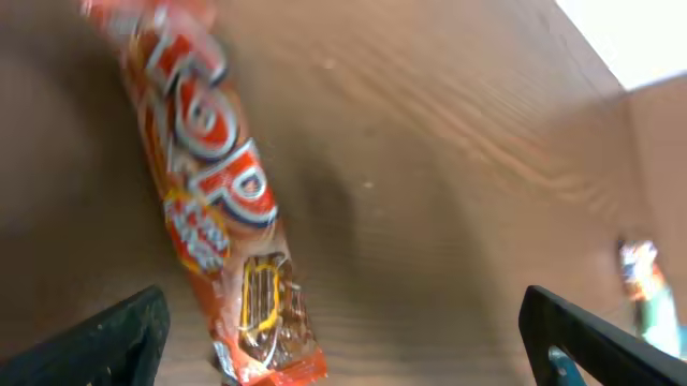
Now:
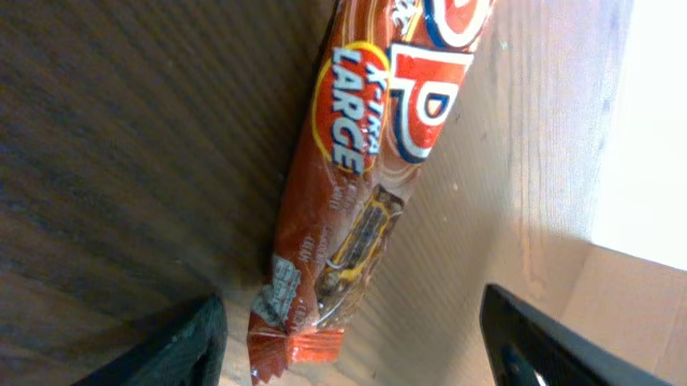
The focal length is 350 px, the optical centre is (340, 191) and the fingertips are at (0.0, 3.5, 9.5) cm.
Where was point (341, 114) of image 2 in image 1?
[187, 242]
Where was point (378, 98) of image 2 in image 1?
[198, 219]
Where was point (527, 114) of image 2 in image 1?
[406, 79]
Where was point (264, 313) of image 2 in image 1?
[227, 382]
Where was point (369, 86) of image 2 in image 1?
[190, 216]
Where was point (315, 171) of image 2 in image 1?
[199, 281]
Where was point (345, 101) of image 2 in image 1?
[183, 234]
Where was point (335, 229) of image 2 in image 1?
[230, 307]
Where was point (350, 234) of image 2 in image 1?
[245, 301]
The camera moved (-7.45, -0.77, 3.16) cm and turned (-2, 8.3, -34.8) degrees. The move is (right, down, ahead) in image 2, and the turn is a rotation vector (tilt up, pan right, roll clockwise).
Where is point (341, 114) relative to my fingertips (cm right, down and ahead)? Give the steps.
Same point in image 1: (187, 242)
Lens distortion: small
With the camera's turn undone = (187, 242) rotated by (2, -8.3, 34.8) degrees = (127, 114)
Shift in x = 127 - 341 = -214 px
Pixels from centre = 127 - 340 = -213 px
Depth = (focal length · move right - pixels from centre · move ahead) / shift = (350 · (-7.45) - (-213) · 3.16) / (-214) = (-2607.5 - (-673.08)) / (-214) = -1934.42 / (-214) = 9.0 cm
Right of the camera = (x - centre x) · depth / focal length = (341 - 340) · 9.0 / 350 = 0.0 cm
Down from the camera = (y - centre y) · depth / focal length = (114 - 191) · 9.0 / 350 = -2.0 cm
Offset = (right, down, depth) - fingertips = (0.0, -2.0, 9.0) - (0.0, 3.5, 9.5) = (0.0, -5.5, -0.5) cm
Would closing now pinch that exact spot? no
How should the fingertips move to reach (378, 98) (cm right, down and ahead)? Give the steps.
Same point in image 1: (198, 219)
Lens distortion: small
With the camera's turn undone = (198, 219) rotated by (2, -8.3, 34.8) degrees = (152, 101)
Shift in x = 152 - 378 = -226 px
Pixels from centre = 152 - 340 = -188 px
Depth = (focal length · move right - pixels from centre · move ahead) / shift = (350 · (-7.45) - (-188) · 3.16) / (-226) = (-2607.5 - (-594.08)) / (-226) = -2013.42 / (-226) = 8.9 cm
Right of the camera = (x - centre x) · depth / focal length = (378 - 340) · 8.9 / 350 = 1.0 cm
Down from the camera = (y - centre y) · depth / focal length = (98 - 191) · 8.9 / 350 = -2.4 cm
Offset = (right, down, depth) - fingertips = (1.0, -2.4, 8.9) - (0.0, 3.5, 9.5) = (1.0, -5.9, -0.6) cm
Would closing now pinch that exact spot? no
